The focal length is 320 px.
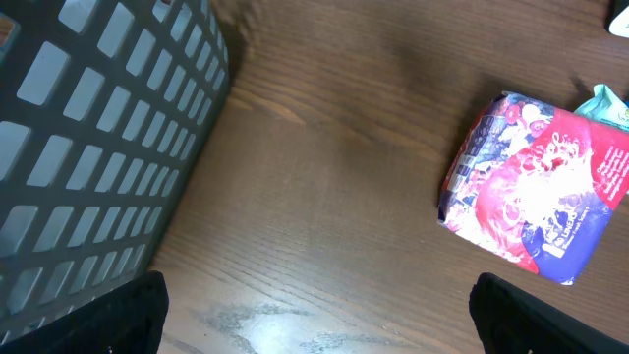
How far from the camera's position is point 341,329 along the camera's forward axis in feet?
1.02

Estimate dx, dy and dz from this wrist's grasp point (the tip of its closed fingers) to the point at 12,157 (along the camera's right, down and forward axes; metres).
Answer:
(-0.124, -0.042, 0.035)

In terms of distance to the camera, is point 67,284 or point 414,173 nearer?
point 67,284

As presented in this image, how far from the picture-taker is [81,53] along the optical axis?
0.463ft

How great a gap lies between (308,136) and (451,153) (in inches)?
5.87

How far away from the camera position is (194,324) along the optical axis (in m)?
0.32

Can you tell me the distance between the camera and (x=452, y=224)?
0.879ft

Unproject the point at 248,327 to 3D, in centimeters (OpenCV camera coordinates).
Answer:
(-6.8, 14.9, 31.5)

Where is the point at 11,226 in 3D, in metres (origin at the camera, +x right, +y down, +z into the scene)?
(-0.138, 0.022, 0.143)

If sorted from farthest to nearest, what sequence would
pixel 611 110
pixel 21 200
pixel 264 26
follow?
pixel 264 26 → pixel 611 110 → pixel 21 200

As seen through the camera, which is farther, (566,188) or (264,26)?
(264,26)

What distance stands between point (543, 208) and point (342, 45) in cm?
24.6

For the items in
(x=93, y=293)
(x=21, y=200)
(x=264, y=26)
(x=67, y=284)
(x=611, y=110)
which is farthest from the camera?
(x=264, y=26)

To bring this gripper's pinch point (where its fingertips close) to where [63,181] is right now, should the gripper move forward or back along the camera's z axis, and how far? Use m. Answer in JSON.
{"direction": "forward", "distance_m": 0.067}

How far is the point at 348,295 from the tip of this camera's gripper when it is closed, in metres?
0.24

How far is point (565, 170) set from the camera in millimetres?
241

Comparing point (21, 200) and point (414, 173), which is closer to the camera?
point (21, 200)

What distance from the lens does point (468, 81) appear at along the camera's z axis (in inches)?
13.21

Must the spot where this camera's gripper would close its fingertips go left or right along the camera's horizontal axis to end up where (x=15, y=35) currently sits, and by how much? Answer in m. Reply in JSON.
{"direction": "left", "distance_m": 0.107}

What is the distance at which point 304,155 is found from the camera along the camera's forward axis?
334mm

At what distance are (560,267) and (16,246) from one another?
0.35 meters

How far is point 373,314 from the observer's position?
311mm

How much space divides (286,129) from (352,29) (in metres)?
0.13

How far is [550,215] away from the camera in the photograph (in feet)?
0.80

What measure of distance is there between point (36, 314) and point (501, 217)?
32.1cm

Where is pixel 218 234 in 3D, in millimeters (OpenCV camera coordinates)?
(-101, 58, 328)

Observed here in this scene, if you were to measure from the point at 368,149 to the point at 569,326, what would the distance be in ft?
0.90
